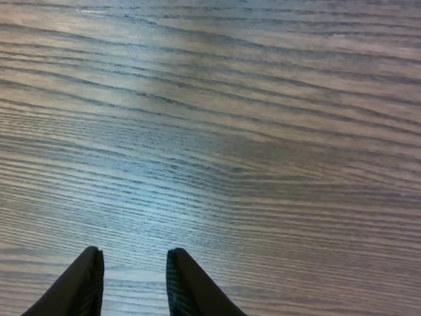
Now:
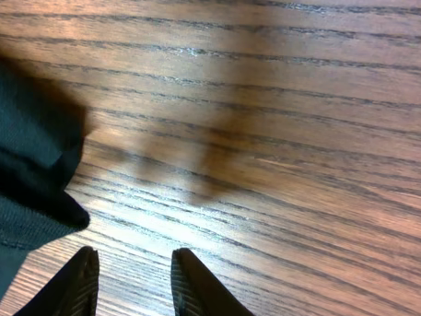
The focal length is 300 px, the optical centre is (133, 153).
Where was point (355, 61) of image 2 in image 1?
out of view
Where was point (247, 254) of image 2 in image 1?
[94, 90]
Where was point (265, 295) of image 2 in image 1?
[114, 121]
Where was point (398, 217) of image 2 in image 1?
[171, 38]
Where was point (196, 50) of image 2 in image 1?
out of view
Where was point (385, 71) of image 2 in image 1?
out of view
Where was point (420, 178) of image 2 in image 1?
[174, 6]
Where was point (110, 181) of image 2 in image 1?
out of view
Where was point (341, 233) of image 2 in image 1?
[144, 58]
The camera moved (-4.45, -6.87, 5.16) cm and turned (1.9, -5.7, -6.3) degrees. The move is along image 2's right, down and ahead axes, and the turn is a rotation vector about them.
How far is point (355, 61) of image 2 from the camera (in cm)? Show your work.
Match in image 1: out of view, so can't triangulate
Depth ≈ 8.1 cm
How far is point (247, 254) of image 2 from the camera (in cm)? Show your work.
Match in image 1: (94, 90)
Lens distortion: small
With the camera's turn undone = (94, 90) rotated by (-1.9, 5.7, 6.3) degrees = (131, 98)
Disparity in y = 98 − 254 = -156 px
Pixels from centre = 98 − 153 = -55 px
Depth = (focal length × move down − pixels from centre × move ahead) ÷ disparity = (300 × (-6.87) − (-55) × 5.16) ÷ (-156) = (-2061 − (-283.8)) ÷ (-156) = -1777.2 ÷ (-156) = 11.4 cm
